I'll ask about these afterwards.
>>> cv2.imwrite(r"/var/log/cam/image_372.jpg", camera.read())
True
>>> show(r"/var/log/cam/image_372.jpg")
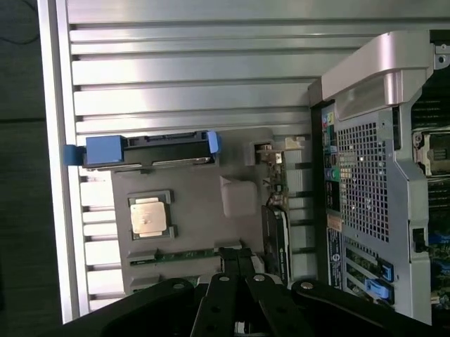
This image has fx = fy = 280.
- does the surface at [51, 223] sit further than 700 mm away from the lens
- yes
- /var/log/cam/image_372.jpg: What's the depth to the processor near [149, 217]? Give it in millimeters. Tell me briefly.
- 350 mm.
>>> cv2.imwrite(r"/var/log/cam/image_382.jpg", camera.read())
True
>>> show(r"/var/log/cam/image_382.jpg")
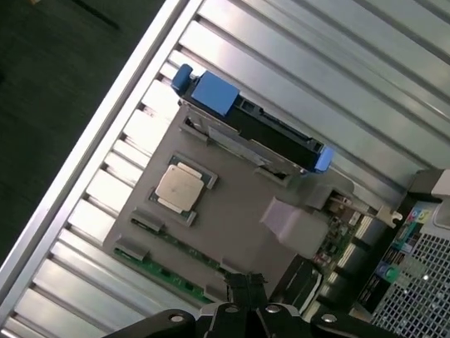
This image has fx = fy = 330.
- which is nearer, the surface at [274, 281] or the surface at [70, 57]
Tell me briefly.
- I'd say the surface at [274, 281].
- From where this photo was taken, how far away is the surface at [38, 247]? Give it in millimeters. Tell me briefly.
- That's 372 mm.
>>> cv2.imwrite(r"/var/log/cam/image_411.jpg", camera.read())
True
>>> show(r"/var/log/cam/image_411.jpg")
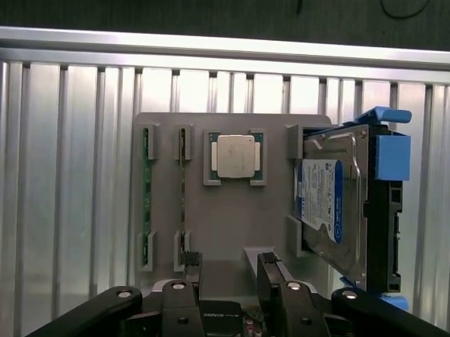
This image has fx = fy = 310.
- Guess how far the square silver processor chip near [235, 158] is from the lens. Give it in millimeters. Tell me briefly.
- It's about 314 mm away.
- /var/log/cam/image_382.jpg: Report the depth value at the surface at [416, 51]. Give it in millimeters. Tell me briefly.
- Approximately 382 mm.
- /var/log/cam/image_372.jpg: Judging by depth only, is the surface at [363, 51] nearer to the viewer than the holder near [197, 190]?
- yes
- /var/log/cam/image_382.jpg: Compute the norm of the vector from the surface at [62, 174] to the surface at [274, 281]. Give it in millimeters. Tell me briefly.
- That's roughly 270 mm.
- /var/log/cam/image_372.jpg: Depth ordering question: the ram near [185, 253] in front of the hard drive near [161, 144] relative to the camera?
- no
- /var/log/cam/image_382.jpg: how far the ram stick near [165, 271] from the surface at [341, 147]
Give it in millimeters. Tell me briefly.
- 245 mm or so.
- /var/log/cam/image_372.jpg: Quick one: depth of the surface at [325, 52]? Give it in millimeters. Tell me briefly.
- The depth is 383 mm.
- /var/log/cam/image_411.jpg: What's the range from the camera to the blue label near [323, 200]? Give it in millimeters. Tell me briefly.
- That's 247 mm.
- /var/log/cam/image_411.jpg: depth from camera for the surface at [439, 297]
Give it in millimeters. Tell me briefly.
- It's about 353 mm away.
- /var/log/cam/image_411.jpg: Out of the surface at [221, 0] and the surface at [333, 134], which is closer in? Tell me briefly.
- The surface at [333, 134] is nearer.
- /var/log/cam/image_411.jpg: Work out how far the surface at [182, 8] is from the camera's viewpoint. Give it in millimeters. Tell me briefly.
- Somewhere near 1155 mm.
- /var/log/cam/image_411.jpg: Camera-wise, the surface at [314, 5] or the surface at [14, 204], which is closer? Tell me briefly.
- The surface at [14, 204] is closer to the camera.
